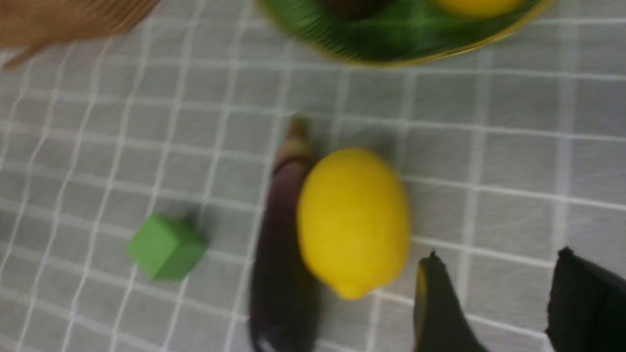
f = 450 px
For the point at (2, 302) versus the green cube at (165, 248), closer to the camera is the green cube at (165, 248).
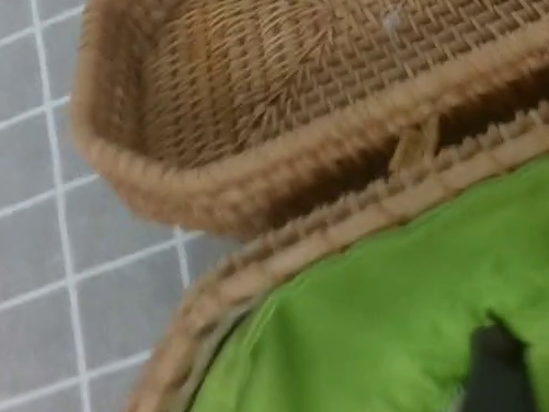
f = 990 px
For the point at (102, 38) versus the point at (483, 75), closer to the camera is the point at (483, 75).
